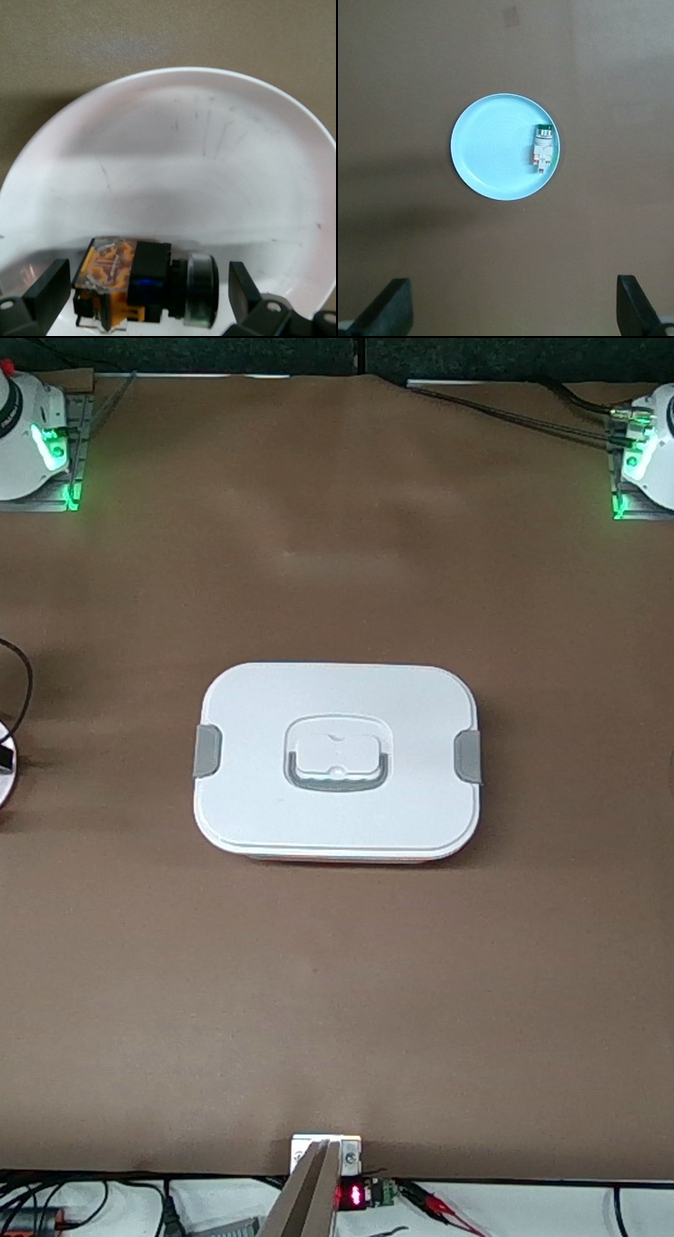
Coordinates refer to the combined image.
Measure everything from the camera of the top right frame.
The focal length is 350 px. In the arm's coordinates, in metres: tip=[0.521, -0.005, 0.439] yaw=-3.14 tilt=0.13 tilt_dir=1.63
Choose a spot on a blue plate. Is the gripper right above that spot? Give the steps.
Blue plate: pixel (490, 155)
Going straight down, the gripper lands at: (529, 133)
Gap right in the image ≈ -0.068 m
Gap up in the image ≈ -0.036 m
Image right, in the arm's axes = (cos(yaw), sin(yaw)) = (cos(-3.14), sin(-3.14)) = (-1.000, -0.002)
Image up, in the arm's axes = (-sin(yaw), cos(yaw)) = (0.002, -1.000)
Move = gap right × image right + gap up × image up = -0.068 × (-1.000, -0.002) + (-0.036) × (0.002, -1.000) = (0.068, 0.036) m
New position = tip + move = (0.521, -0.005) + (0.068, 0.036) = (0.589, 0.031) m
Distance to move = √(0.068² + 0.036²) = 0.077 m
Lined up (within 0.02 m)? 0.077 ≥ 0.02, so no
